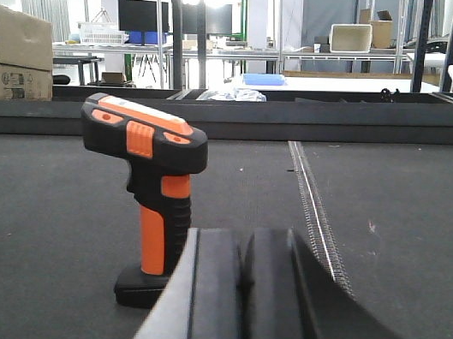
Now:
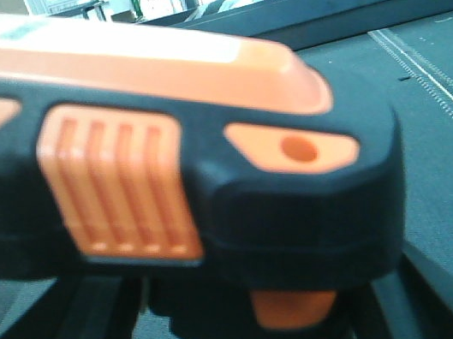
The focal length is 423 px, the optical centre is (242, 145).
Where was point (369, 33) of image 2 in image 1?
[288, 142]
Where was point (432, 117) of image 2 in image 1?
[291, 191]
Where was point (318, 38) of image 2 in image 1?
[254, 135]
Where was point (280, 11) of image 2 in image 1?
[234, 111]
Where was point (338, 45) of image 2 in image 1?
[265, 143]
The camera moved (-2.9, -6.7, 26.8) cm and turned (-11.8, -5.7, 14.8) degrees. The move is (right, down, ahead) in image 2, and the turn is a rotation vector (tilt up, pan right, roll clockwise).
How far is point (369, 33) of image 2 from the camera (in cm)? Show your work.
Match in image 1: (288, 142)
Lens distortion: small
With the camera's turn undone = (288, 142) rotated by (11.8, 5.7, -14.8) degrees = (319, 36)
Parallax in x = 319 - 369 = -50 px
Pixels from centre = 319 - 242 = 77 px
Depth = (focal length × move right - pixels from centre × move ahead) / parallax = (423 × (-2.9) - 77 × 26.8) / (-50) = (-1226.7 - 2063.6) / (-50) = -3290.3 / (-50) = 65.8 cm
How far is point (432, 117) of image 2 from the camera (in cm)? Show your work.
Match in image 1: (291, 191)
Lens distortion: small
With the camera's turn undone = (291, 191) rotated by (11.8, 5.7, -14.8) degrees = (333, 85)
Parallax in x = 333 - 432 = -99 px
Pixels from centre = 333 - 242 = 91 px
Depth = (focal length × move right - pixels from centre × move ahead) / parallax = (423 × (-2.9) - 91 × 26.8) / (-99) = (-1226.7 - 2438.8) / (-99) = -3665.5 / (-99) = 37.0 cm
